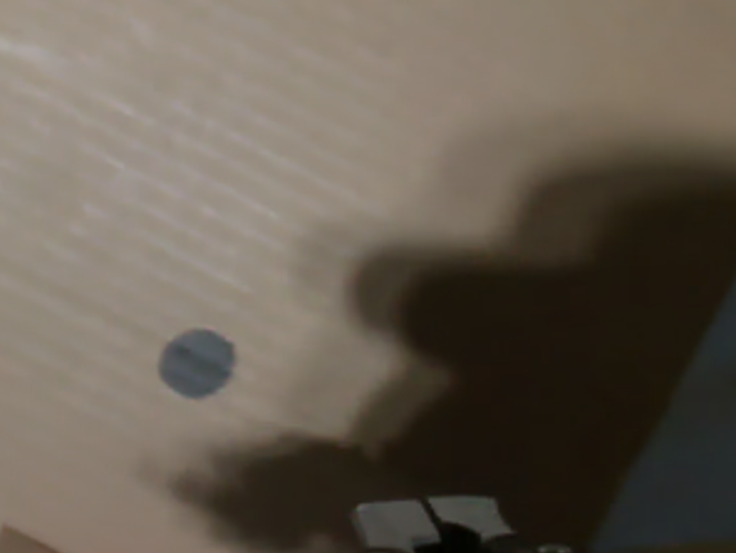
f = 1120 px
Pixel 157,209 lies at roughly 0.334 metres from the camera.
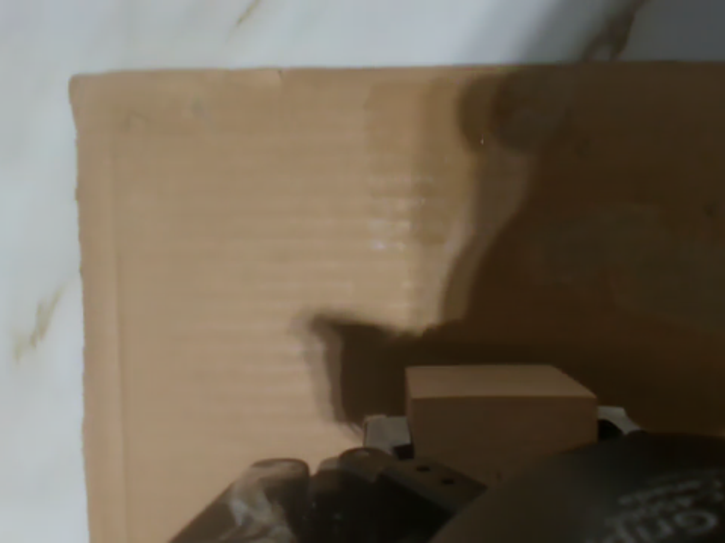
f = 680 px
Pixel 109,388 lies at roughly 0.258 metres from the camera.
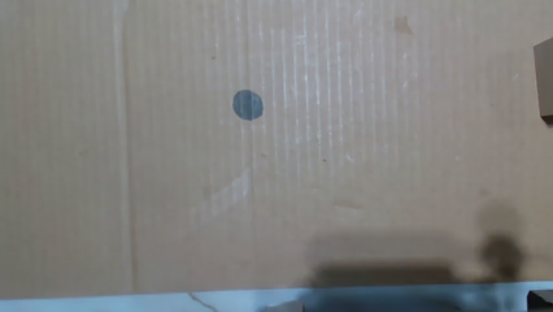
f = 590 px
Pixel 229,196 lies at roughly 0.423 metres from the camera.
